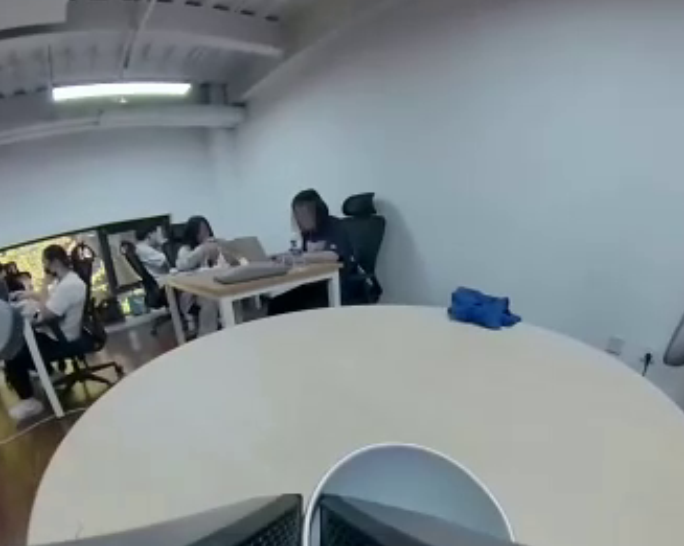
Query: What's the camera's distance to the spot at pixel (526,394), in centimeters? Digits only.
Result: 41.8
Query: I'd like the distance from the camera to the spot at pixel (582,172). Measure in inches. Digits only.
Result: 54.9
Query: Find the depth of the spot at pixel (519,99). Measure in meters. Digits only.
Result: 1.551
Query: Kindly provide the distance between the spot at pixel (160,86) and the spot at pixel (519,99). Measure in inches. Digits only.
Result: 103.2
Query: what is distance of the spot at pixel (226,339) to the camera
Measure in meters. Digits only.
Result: 0.701
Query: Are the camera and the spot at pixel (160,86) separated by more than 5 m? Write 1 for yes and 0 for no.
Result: 0
